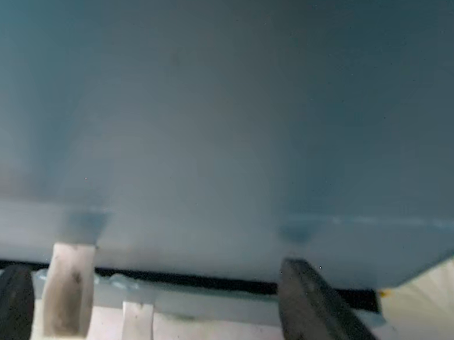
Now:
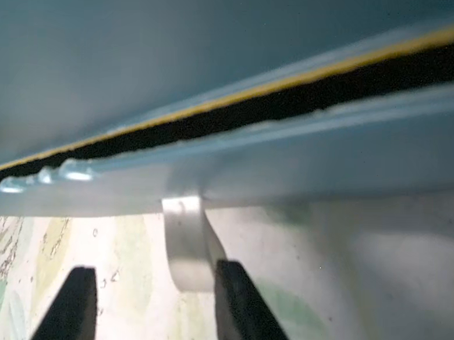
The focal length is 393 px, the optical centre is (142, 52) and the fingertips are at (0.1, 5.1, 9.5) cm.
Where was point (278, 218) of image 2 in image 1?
[170, 318]
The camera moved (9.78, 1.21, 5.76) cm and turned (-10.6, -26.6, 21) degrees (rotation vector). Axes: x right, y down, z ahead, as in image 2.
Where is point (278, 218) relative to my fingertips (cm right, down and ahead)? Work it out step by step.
Same point in image 1: (170, 318)
Lens distortion: small
Corrected for the turn = (170, 318) rotated by (10.6, 26.6, -21) degrees = (455, 201)
Parallax in x = 455 - 278 = 177 px
Pixels from centre = 455 - 142 = 313 px
Depth = (focal length * move right - pixels from centre * move ahead) / parallax = (393 * 9.78 - 313 * 5.76) / 177 = (3843.54 - 1802.88) / 177 = 2040.66 / 177 = 11.5 cm
Right of the camera: about 4.0 cm
Down from the camera: about 4.6 cm
Offset = (right, down, depth) - fingertips = (4.0, 4.6, 11.5) - (0.1, 5.1, 9.5) = (3.9, -0.5, 2.0) cm
Is that point where the fingertips would close? no
